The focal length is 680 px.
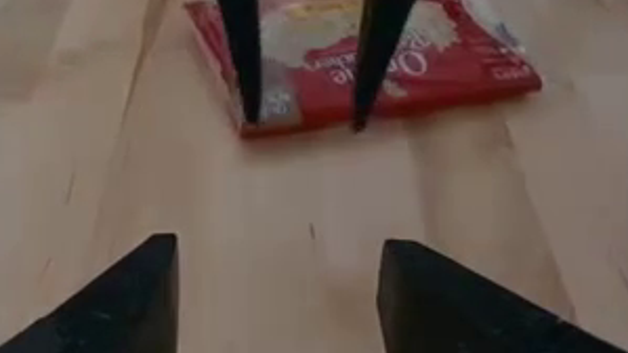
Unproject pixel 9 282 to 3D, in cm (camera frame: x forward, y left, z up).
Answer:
(24.1, 11.3, -3.9)

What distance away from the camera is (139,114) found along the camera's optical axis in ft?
1.04

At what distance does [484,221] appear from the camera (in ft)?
0.99

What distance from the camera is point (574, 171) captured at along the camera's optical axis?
331 millimetres

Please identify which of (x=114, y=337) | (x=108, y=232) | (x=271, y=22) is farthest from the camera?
(x=271, y=22)

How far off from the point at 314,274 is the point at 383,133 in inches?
3.66

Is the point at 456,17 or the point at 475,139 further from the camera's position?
the point at 456,17

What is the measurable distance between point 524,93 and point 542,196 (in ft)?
0.23

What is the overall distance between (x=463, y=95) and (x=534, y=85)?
0.139 ft

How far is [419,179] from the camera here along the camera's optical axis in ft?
1.02

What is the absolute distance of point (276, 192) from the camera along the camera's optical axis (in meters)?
0.29

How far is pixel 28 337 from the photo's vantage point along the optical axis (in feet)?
0.22

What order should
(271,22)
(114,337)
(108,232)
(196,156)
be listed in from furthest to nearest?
1. (271,22)
2. (196,156)
3. (108,232)
4. (114,337)

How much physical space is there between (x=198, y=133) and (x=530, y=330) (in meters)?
0.25

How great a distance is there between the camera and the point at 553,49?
1.320ft

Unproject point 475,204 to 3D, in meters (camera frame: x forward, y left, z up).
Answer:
(0.307, -0.069, -0.012)

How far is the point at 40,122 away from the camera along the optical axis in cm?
30.1

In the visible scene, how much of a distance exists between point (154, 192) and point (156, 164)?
0.053 feet

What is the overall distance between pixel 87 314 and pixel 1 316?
0.18 meters

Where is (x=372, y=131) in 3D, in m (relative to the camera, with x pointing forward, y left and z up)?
(0.331, -0.027, 0.022)

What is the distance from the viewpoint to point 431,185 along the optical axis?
12.21 inches

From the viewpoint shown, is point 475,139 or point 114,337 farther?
point 475,139

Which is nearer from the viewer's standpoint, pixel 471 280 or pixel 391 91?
pixel 471 280
